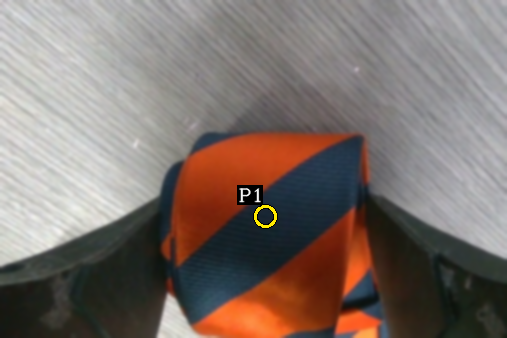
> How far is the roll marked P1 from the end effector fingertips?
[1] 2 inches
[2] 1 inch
[1] 2 inches
